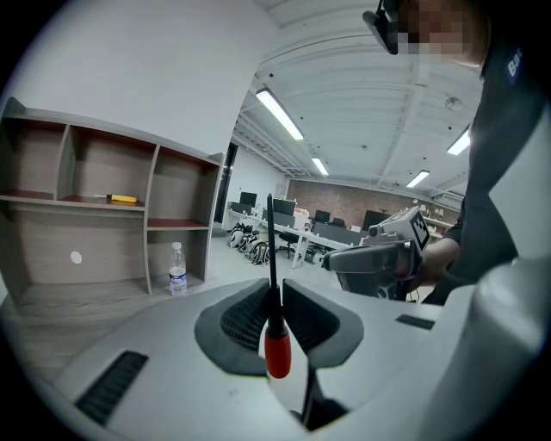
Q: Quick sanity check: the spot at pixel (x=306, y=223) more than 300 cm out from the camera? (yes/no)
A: no
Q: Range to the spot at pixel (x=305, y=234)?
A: 89.1 in
